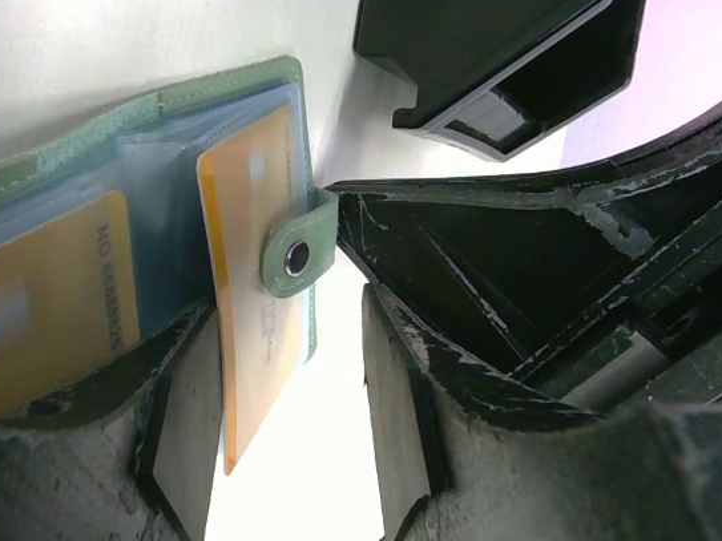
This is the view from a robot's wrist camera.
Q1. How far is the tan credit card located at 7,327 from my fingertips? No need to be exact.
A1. 74 millimetres

